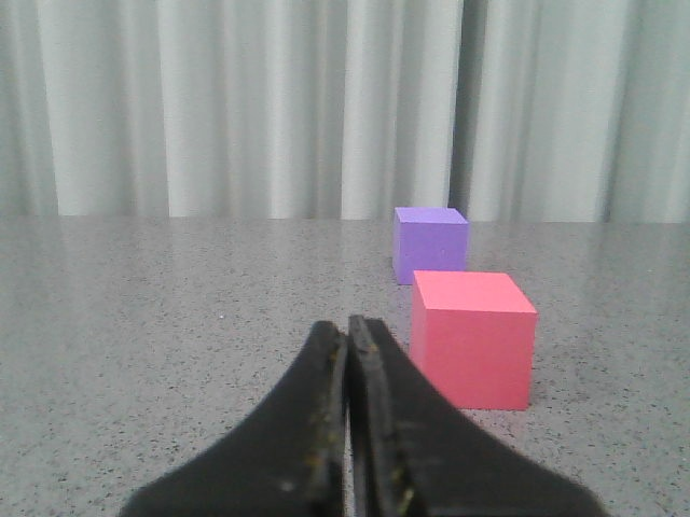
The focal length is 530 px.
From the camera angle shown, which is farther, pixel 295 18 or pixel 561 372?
pixel 295 18

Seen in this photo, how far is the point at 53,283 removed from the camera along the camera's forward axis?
468mm

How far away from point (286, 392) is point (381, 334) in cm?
2.9

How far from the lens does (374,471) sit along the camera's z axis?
0.254ft

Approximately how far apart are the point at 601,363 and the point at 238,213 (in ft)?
1.68

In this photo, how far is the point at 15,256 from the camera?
53.8 centimetres

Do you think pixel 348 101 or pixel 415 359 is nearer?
pixel 415 359

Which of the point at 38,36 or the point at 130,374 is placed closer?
the point at 130,374

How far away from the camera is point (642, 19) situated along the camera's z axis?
684 mm

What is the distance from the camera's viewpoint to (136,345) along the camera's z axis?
0.36 m

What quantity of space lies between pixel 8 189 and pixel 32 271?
288 mm

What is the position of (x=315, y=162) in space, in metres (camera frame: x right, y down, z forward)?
(-0.042, -0.099, 0.720)

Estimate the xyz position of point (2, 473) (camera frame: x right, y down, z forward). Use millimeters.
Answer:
(-157, 109, 243)

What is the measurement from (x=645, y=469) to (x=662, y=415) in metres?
0.06

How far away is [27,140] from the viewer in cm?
70.4

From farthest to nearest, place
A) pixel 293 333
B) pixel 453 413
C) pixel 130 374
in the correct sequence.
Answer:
pixel 293 333 → pixel 130 374 → pixel 453 413

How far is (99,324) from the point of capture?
1.284ft

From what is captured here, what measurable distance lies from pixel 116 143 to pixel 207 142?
12.1 centimetres

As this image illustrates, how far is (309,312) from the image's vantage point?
417 millimetres

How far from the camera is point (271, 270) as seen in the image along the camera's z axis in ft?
1.68

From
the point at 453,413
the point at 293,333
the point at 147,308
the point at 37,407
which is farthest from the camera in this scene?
the point at 147,308

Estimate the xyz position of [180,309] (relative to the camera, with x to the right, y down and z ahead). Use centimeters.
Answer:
(-13.1, 5.9, 41.9)

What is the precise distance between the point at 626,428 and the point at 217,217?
1.852ft
